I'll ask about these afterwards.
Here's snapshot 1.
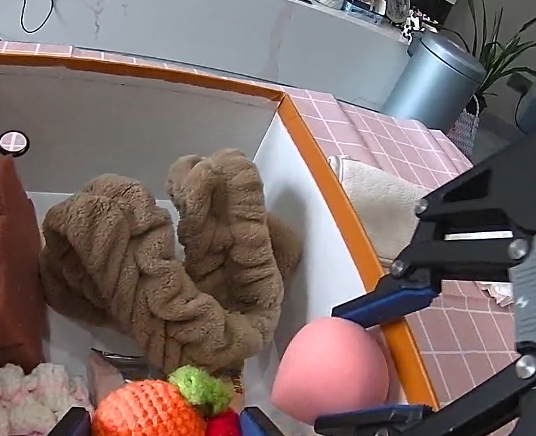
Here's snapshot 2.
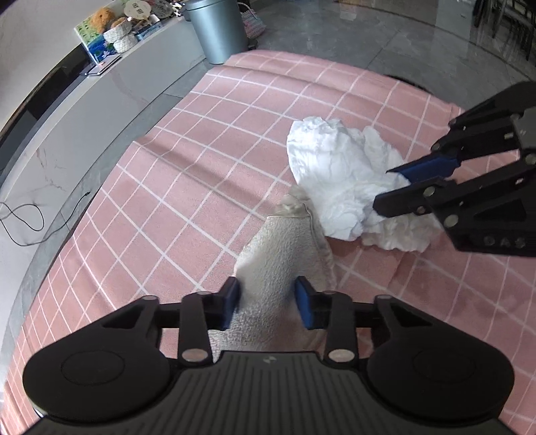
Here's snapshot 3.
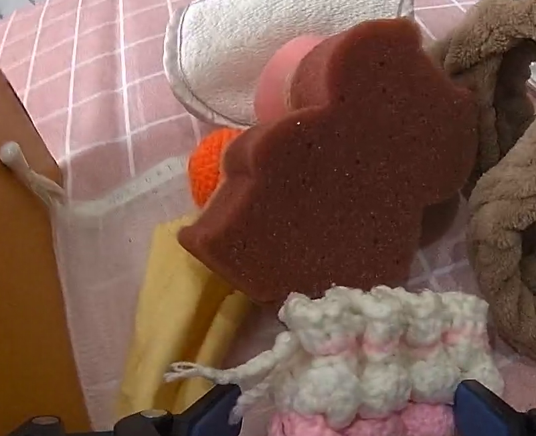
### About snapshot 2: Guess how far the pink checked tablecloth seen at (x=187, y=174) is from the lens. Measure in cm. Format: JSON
{"value_cm": 23.8}

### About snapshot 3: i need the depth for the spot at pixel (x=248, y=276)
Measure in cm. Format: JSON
{"value_cm": 16.5}

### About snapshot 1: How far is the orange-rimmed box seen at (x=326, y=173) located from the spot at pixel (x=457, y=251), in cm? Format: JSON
{"value_cm": 13.0}

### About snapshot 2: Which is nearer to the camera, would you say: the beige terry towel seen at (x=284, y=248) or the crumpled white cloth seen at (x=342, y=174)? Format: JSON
{"value": "beige terry towel"}

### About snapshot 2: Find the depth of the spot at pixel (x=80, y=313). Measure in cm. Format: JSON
{"value_cm": 19.8}

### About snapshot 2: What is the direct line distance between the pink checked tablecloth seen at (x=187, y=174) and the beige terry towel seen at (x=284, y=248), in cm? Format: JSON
{"value_cm": 15.4}

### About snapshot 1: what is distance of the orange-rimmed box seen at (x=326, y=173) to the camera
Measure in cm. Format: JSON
{"value_cm": 29.5}

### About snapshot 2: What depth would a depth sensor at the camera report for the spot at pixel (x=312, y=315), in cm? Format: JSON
{"value_cm": 9.9}

